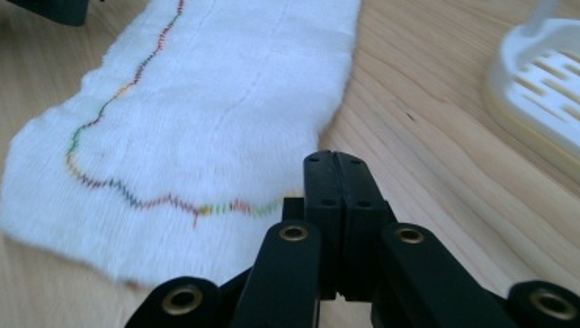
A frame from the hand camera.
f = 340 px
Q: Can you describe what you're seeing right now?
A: I see my black gripper over a light wooden surface, with a white cloth edged in colourful zigzag stitching and part of a white slotted plastic item to the right.
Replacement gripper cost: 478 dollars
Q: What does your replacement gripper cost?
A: 478 dollars
Q: Range to the cloth seen at [209, 113], in mm? Reply in plain English.
A: It's roughly 162 mm from the lens.
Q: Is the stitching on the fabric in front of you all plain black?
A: No, the stitching is multicoloured.
